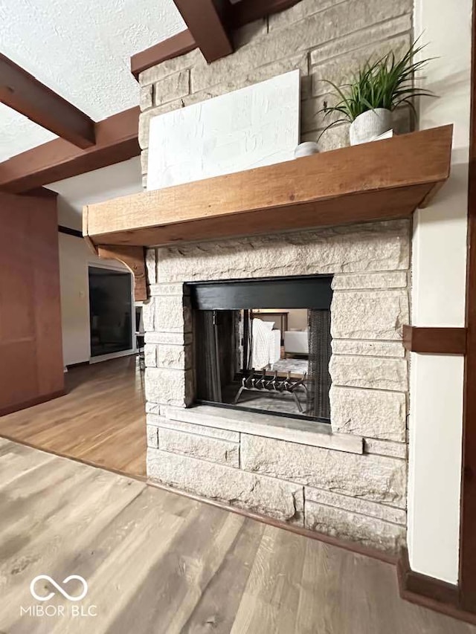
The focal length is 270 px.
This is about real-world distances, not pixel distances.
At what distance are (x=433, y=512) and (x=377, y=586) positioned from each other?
37 centimetres

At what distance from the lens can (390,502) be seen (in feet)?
3.58

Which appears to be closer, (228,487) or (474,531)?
(474,531)

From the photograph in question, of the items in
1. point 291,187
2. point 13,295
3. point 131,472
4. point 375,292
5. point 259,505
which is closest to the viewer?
point 291,187

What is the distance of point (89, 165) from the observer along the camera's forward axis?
2.22 meters

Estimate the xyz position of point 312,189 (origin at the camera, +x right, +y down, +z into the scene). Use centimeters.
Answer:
(23, -40, 84)

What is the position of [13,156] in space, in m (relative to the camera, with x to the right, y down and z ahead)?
(-2.03, -1.45, 2.43)

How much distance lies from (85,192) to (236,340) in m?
2.73

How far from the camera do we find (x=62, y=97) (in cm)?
176

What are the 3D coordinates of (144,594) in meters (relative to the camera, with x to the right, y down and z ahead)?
(-0.35, 1.03, 1.00)

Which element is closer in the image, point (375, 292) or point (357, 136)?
point (357, 136)

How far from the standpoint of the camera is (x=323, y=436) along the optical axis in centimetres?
117

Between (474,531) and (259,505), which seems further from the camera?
(259,505)

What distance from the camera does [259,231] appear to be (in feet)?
3.98

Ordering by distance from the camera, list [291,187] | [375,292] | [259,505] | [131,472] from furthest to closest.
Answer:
[131,472] → [259,505] → [375,292] → [291,187]

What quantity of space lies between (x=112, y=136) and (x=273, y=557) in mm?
2681

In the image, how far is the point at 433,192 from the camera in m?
0.83

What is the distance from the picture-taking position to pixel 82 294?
4625mm

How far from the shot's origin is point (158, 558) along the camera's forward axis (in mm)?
1140

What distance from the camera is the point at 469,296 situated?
886 millimetres

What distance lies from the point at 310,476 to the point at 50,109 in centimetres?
260

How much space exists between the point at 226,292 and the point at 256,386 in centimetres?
66

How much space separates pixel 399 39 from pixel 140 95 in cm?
134
